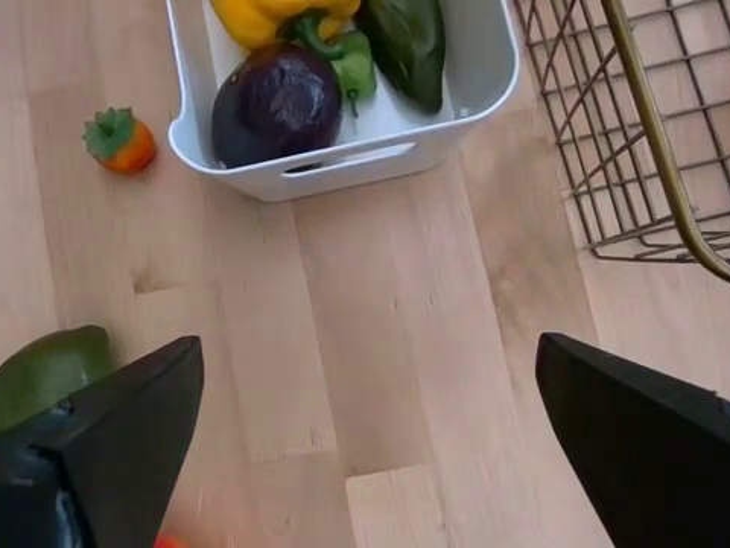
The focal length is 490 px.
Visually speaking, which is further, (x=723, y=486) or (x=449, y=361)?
(x=449, y=361)

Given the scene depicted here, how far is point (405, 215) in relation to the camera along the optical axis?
0.876 ft

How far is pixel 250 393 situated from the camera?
0.257 metres

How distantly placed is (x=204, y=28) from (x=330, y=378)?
0.681 ft

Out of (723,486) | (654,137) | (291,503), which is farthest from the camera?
(291,503)

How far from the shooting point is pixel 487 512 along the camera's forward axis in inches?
9.89

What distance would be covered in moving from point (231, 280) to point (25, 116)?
16.0cm

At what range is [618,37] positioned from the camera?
0.496 ft

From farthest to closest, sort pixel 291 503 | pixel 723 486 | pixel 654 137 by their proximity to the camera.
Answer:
pixel 291 503, pixel 654 137, pixel 723 486

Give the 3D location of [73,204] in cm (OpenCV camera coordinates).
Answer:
(-16.6, -3.9, 26.7)

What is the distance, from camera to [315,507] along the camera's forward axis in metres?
0.251

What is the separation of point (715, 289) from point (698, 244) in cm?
15.0

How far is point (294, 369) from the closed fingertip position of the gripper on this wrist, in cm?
15.7

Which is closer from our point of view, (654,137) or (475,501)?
(654,137)

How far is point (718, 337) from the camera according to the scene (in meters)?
0.260

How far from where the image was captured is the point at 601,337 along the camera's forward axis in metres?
0.260

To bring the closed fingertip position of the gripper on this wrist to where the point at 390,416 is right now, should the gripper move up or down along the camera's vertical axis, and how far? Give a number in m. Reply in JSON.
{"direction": "down", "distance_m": 0.054}

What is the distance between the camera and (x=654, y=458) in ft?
0.256

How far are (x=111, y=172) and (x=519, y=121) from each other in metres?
0.228

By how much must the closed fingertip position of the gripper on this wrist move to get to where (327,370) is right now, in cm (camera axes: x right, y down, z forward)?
(-2.1, 3.2, 14.9)

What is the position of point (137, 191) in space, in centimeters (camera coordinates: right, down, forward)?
(-12.8, -4.7, 26.8)

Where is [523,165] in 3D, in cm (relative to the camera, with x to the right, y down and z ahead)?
(8.4, -5.8, 27.0)

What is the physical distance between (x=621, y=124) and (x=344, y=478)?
235 mm

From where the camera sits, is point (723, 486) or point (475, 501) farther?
point (475, 501)

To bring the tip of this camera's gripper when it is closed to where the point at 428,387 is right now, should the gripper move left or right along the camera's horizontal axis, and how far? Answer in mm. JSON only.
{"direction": "right", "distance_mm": 31}

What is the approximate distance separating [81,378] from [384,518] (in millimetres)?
164

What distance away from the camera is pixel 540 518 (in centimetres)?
25.1
